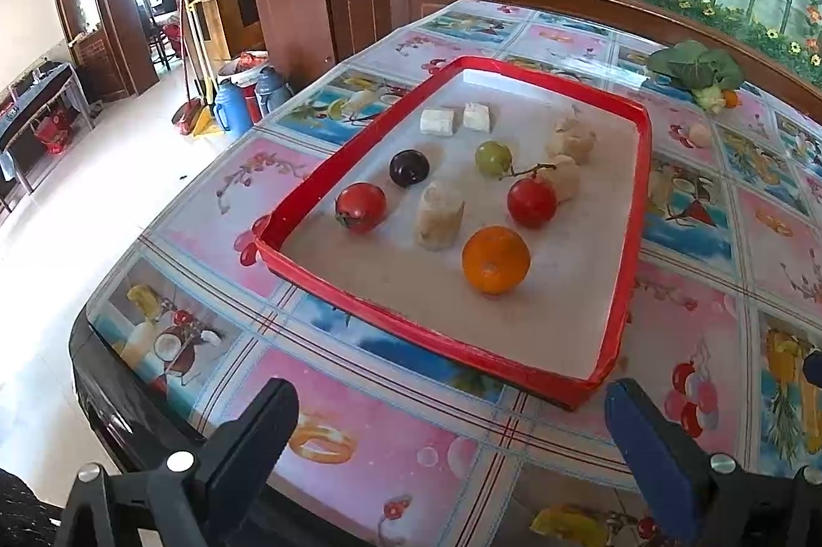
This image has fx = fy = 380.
Am I right that the green grape seen at x=493, y=158 is wider than 5 cm?
Answer: no
The leafy green vegetable seen at x=695, y=67 is how far from the red-rimmed tray seen at x=634, y=243 in cm?
Answer: 36.7 cm
If I drew a straight line from the green grape seen at x=493, y=158 to the dark plum seen at x=409, y=168, how long would it be in cm?
Answer: 5.9 cm
